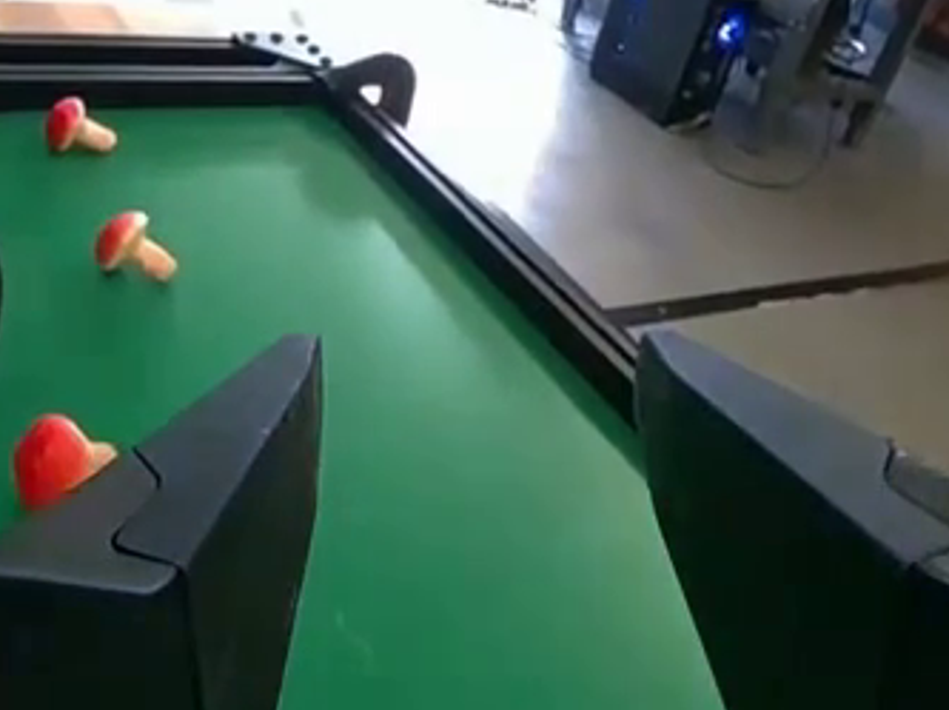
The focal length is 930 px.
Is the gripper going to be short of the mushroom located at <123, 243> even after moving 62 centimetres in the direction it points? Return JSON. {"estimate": false}
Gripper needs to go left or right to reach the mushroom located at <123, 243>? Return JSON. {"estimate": "left"}
